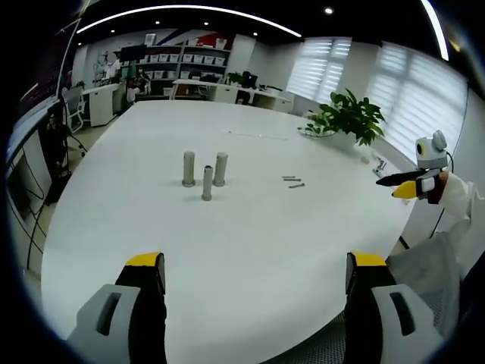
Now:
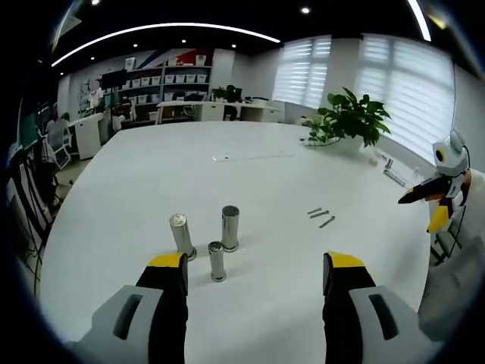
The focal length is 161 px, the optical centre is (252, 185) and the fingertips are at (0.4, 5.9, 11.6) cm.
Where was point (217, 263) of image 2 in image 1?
[207, 184]
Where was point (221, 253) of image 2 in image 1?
[211, 181]
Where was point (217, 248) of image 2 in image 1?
[210, 170]
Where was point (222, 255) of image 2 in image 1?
[211, 183]
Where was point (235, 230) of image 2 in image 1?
[223, 171]
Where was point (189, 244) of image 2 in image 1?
[192, 177]
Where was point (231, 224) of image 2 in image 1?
[221, 166]
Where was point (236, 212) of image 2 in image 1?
[226, 157]
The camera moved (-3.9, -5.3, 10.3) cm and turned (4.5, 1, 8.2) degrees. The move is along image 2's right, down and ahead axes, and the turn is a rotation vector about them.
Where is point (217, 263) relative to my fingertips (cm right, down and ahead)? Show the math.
Same point in image 1: (207, 184)
Lens distortion: too large to triangulate
Depth ≈ 14.4 cm
Right of the camera ≈ -3.5 cm
Down from the camera ≈ 7.8 cm
From the fingertips = (right, down, depth) − fingertips = (-3.5, 7.8, 14.4) − (0.4, 5.9, 11.6) = (-3.9, 1.9, 2.8) cm
Between the fingers? no
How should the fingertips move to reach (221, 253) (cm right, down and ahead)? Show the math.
Same point in image 1: (211, 181)
Lens distortion: too large to triangulate
Depth ≈ 14.0 cm
Right of the camera ≈ -2.9 cm
Down from the camera ≈ 6.4 cm
From the fingertips = (right, down, depth) − fingertips = (-2.9, 6.4, 14.0) − (0.4, 5.9, 11.6) = (-3.3, 0.5, 2.4) cm
Between the fingers? no
